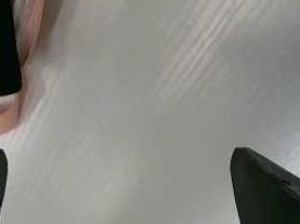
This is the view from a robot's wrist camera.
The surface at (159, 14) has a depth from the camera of twenty-two centimetres.
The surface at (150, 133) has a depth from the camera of twenty-four centimetres.
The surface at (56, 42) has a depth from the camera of twenty-six centimetres.
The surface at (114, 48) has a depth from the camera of twenty-four centimetres.
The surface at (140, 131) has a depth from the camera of twenty-five centimetres.
